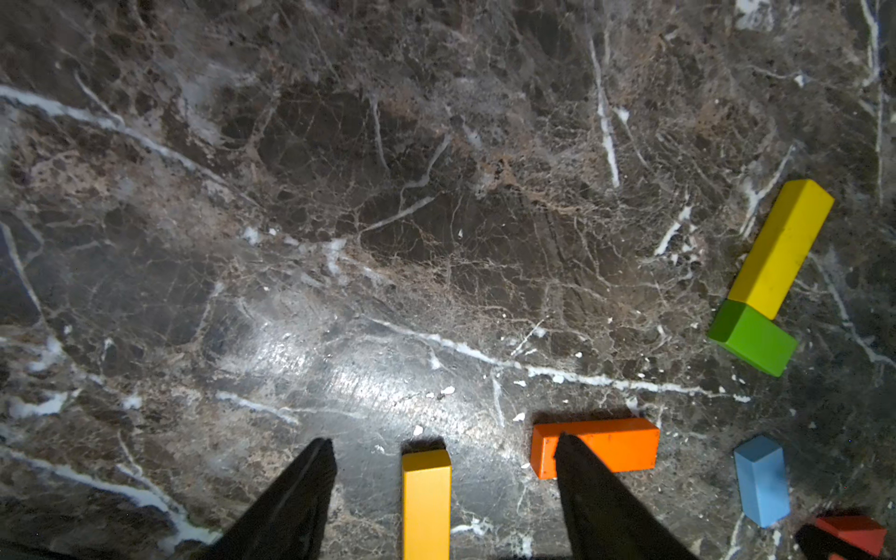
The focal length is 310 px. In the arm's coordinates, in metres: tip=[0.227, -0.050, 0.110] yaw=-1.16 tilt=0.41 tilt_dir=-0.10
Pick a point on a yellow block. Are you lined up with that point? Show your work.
Yellow block: pixel (801, 208)
Where the gripper would land: (407, 341)
Gap right in the picture ≈ 0.271 m
Gap up in the picture ≈ 0.076 m
Picture right, in the arm's axes = (cos(yaw), sin(yaw)) = (cos(-1.16), sin(-1.16)) = (0.399, -0.917)
Picture up, in the arm's axes = (-sin(yaw), cos(yaw)) = (0.917, 0.399)
Move = gap right * picture right + gap up * picture up = 0.271 * (0.399, -0.917) + 0.076 * (0.917, 0.399) = (0.178, -0.218) m
Goal = tip + move = (0.227, -0.050) + (0.178, -0.218) = (0.405, -0.268) m
Distance to move = sqrt(0.178^2 + (-0.218)^2) = 0.281 m
Lined up (within 0.02 m)? 0.281 >= 0.02, so no
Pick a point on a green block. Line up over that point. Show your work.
Green block: pixel (748, 335)
Where the gripper would land: (407, 341)
Gap right in the picture ≈ 0.237 m
Gap up in the picture ≈ -0.006 m
Picture right, in the arm's axes = (cos(yaw), sin(yaw)) = (cos(-1.16), sin(-1.16)) = (0.399, -0.917)
Picture up, in the arm's axes = (-sin(yaw), cos(yaw)) = (0.917, 0.399)
Move = gap right * picture right + gap up * picture up = 0.237 * (0.399, -0.917) + (-0.006) * (0.917, 0.399) = (0.089, -0.220) m
Goal = tip + move = (0.227, -0.050) + (0.089, -0.220) = (0.316, -0.270) m
Distance to move = sqrt(0.089^2 + (-0.220)^2) = 0.237 m
Lined up already (within 0.02 m)? 0.237 >= 0.02, so no
